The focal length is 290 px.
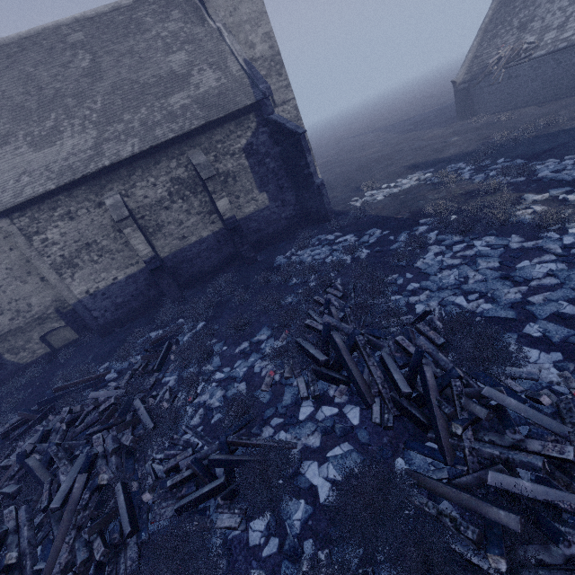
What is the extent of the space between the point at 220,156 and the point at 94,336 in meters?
11.6

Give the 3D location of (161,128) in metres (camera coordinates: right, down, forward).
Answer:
(-5.73, -7.20, 13.05)

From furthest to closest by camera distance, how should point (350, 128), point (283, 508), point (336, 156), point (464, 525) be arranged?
1. point (350, 128)
2. point (336, 156)
3. point (283, 508)
4. point (464, 525)

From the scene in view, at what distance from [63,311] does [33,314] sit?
3.88 ft

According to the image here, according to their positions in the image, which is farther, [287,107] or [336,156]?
[336,156]

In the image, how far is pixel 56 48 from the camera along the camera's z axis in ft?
43.4

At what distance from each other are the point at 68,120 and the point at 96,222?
179 inches

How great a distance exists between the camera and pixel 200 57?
14109 millimetres

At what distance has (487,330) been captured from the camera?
591 centimetres

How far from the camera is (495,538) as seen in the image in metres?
3.36

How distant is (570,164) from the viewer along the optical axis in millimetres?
10945

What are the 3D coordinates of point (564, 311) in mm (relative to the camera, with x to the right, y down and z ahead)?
(5660, 486, 5871)

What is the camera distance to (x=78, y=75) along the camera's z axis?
43.3 ft

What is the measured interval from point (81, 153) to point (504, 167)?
18918mm

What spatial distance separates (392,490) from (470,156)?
18.2 metres

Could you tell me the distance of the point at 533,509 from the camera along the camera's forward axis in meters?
3.46

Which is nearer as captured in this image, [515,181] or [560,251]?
[560,251]

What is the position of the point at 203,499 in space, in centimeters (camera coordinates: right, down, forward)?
(-155, 391, 529)

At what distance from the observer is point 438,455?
456cm

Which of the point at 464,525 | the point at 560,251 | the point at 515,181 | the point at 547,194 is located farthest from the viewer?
the point at 515,181

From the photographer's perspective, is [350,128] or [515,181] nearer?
[515,181]

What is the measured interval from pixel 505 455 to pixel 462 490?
0.79m

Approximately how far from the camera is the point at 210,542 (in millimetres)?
4820
